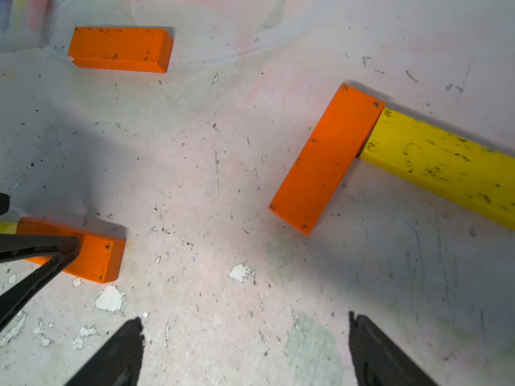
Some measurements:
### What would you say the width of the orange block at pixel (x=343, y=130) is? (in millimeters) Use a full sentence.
To grasp the orange block at pixel (x=343, y=130), the gripper must open about 28 millimeters.

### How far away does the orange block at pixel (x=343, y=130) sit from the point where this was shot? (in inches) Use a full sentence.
The orange block at pixel (x=343, y=130) is at a depth of 6.3 inches.

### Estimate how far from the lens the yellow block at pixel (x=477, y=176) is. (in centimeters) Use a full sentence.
The yellow block at pixel (x=477, y=176) has a depth from the camera of 13.9 centimeters.

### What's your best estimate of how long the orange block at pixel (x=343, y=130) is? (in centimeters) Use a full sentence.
The overall length of the orange block at pixel (x=343, y=130) works out to 8.8 centimeters.

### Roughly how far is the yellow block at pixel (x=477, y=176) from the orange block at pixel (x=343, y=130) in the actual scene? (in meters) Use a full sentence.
The Euclidean distance from the yellow block at pixel (x=477, y=176) to the orange block at pixel (x=343, y=130) measures 0.072 meters.

